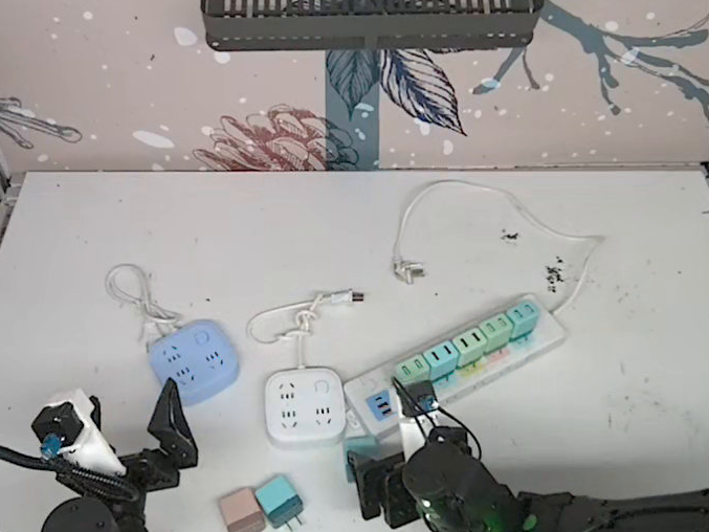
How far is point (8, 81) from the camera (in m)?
1.146
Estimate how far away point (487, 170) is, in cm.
126.5
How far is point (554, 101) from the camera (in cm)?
118.0
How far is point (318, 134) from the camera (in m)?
1.227
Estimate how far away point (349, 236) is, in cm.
115.0
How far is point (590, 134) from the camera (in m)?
1.225
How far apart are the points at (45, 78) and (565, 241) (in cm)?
81.2
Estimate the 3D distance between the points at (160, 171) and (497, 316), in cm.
61.6
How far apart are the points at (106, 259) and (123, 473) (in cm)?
48.7
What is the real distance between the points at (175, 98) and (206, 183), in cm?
14.9
